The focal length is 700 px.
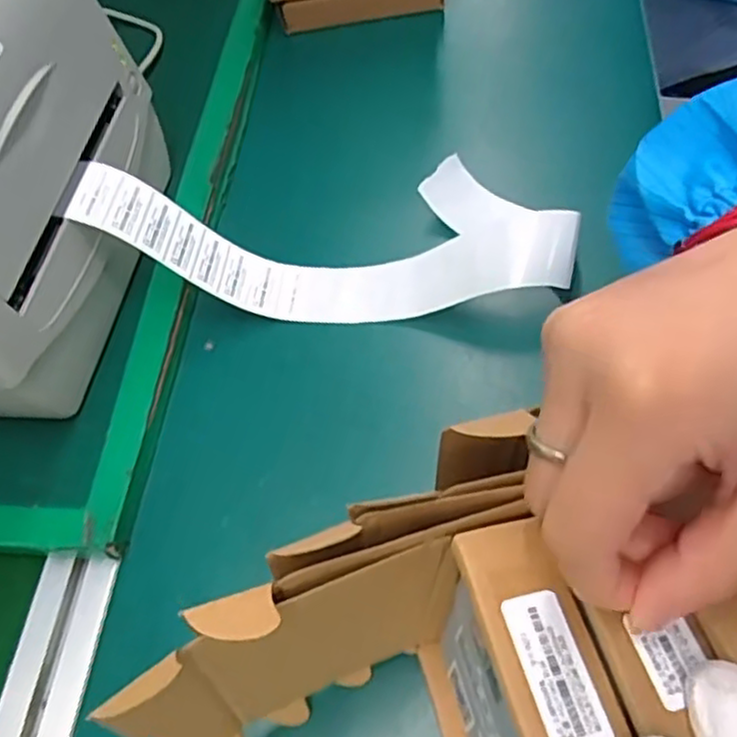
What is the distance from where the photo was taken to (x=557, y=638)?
0.612 feet

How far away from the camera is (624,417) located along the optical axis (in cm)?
14.2

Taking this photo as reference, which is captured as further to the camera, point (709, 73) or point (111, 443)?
point (709, 73)

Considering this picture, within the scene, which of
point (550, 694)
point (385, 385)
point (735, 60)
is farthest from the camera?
point (735, 60)

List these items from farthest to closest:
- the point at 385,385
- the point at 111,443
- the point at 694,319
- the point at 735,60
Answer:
1. the point at 735,60
2. the point at 385,385
3. the point at 111,443
4. the point at 694,319

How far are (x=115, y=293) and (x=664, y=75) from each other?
0.703 meters

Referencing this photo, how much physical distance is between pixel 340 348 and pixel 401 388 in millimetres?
44

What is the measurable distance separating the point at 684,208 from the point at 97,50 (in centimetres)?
31.9

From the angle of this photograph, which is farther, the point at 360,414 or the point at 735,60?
the point at 735,60

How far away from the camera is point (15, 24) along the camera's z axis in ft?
1.073

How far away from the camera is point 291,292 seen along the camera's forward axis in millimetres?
428

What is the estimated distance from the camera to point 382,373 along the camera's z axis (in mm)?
415

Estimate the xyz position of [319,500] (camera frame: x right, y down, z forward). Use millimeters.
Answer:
(-29, 79, 416)

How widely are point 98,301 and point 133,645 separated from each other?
0.184 m

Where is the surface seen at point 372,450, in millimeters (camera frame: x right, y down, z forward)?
(3, 49, 419)

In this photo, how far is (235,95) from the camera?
1.656ft

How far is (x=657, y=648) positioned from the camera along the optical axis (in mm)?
181

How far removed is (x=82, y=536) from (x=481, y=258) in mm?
253

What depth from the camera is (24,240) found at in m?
0.331

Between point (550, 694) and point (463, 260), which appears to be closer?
point (550, 694)

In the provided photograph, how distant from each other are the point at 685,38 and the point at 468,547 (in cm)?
77.6

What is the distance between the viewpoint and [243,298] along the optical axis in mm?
414

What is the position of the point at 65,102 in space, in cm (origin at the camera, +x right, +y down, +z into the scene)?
(-15.7, -13.8, 36.1)
